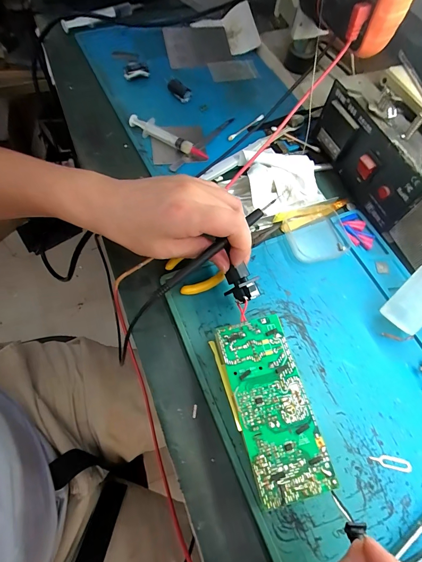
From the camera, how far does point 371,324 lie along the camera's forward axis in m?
0.304

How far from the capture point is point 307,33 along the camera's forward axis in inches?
15.22

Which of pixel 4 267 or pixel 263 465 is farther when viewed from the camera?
pixel 4 267

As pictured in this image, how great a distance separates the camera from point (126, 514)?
438mm

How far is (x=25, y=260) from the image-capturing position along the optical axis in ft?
3.732

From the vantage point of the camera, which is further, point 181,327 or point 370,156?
point 370,156

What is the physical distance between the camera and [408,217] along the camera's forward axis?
320 mm

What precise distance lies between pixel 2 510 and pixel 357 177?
0.488 m

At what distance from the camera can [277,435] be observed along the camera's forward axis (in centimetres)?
23.2

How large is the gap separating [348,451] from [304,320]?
0.373 feet

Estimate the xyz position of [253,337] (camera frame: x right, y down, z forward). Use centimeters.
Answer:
(3.7, 4.8, 26.5)

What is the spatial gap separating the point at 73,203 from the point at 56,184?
2.9 cm

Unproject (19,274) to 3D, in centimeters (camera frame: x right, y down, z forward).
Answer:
(-67.7, -2.2, 110.0)

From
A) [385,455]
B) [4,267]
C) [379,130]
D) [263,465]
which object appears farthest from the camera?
[4,267]

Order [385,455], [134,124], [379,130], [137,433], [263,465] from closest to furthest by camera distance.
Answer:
1. [263,465]
2. [385,455]
3. [379,130]
4. [134,124]
5. [137,433]

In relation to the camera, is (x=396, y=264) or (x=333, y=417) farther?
(x=396, y=264)

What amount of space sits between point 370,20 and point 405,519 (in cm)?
38.8

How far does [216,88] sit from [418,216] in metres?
0.318

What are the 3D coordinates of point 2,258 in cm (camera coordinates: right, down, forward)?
(-73.3, -7.8, 109.2)

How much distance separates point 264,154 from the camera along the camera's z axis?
14.83 inches

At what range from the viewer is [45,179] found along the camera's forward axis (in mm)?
265

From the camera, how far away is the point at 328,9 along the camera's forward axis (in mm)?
284

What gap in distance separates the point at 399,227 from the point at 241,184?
7.08 inches
